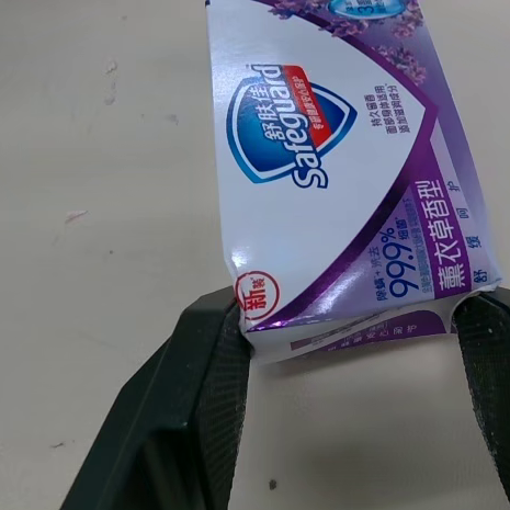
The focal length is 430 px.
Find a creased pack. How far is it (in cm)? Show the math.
Location: (333, 187)
Edges: (219, 184), (467, 143)
Apparent size = sqrt((467 - 219)^2 + (184 - 143)^2) = 251 px
Physical size: about 5.8 cm
Distance from the camera = focal length * physical size / apparent size = 430 * 5.8 / 251 = 9.9 cm
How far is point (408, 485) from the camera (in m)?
0.10
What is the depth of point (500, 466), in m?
0.08
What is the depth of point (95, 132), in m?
0.14
